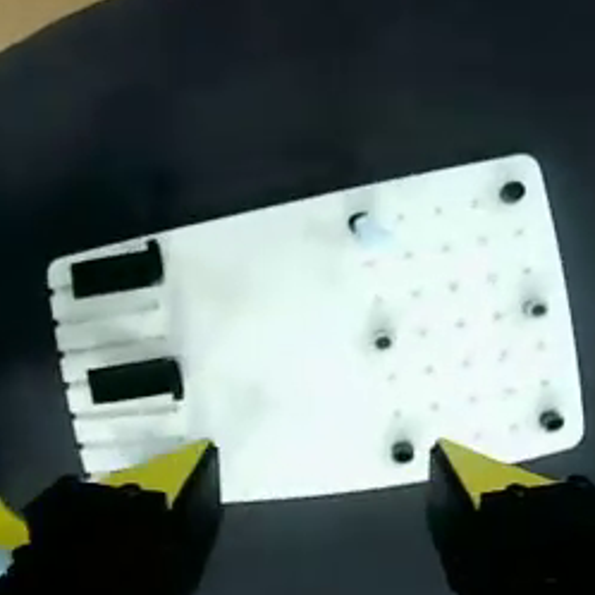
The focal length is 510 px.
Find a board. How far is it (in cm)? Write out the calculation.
Pixel: (333, 335)
Edges: (289, 204), (347, 493)
Size in the image = √((347 - 289)² + (493 - 204)²) = 295 px
True size ≈ 16.0 cm
Distance = focal length × true size / size in the image = 510 × 16.0 / 295 = 27.7 cm
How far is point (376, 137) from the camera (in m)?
0.270
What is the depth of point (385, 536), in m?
0.259
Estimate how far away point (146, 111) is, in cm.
28.8
